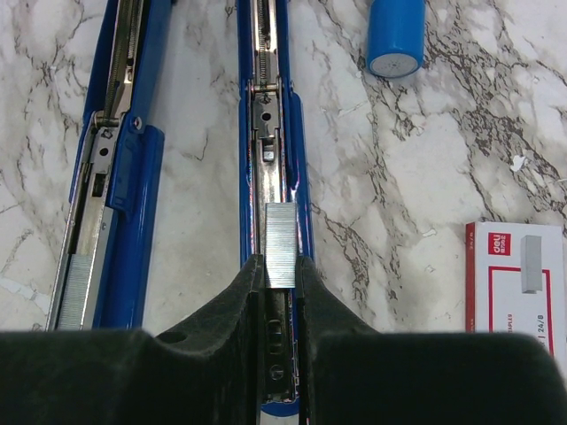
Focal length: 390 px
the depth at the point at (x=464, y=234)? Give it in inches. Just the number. 7.1
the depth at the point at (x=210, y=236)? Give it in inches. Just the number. 7.6
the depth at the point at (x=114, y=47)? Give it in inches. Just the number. 7.3
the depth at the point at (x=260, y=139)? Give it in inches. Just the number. 6.7
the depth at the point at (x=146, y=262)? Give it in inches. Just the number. 7.5
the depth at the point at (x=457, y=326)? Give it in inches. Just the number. 6.9
